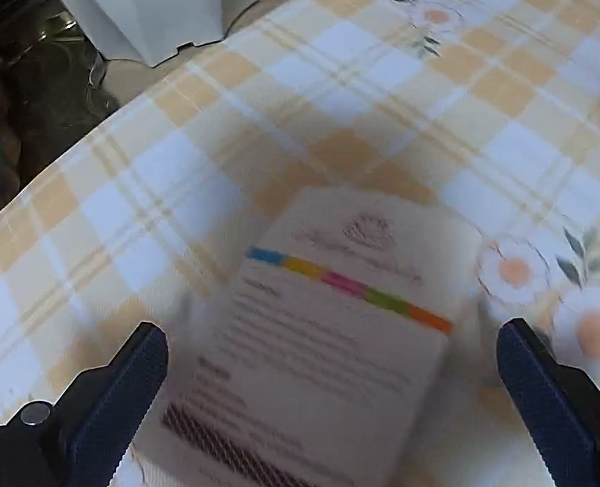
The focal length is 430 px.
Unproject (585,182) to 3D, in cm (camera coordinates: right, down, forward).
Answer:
(11.5, -2.2, 14.5)

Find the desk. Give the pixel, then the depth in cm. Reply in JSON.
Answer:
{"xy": [472, 87], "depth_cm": 17.4}

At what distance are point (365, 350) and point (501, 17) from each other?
20.1cm

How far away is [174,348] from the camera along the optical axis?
13.3 centimetres

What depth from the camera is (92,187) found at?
169 mm

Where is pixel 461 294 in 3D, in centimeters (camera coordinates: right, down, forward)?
(5.0, 1.7, 12.8)

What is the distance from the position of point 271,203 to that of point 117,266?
0.062 meters

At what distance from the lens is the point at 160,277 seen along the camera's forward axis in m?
0.146

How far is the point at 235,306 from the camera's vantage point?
0.426ft

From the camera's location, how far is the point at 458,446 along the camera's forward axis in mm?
110

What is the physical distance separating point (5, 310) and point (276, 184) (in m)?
0.124

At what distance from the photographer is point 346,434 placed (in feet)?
0.353

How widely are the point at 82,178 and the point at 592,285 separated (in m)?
0.209

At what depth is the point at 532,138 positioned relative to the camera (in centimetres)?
15.8

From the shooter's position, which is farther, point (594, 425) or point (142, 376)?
point (142, 376)

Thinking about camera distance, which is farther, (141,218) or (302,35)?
(302,35)

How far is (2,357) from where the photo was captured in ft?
0.449

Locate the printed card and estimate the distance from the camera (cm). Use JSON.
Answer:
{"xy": [332, 360], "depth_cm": 11.6}

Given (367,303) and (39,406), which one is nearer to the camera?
(39,406)
